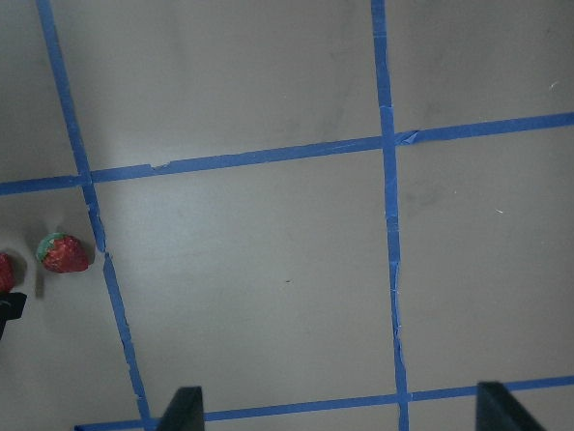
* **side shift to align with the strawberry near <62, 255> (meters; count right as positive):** -0.200
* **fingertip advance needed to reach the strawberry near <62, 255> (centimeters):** 18.7
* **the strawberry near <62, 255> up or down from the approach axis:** up
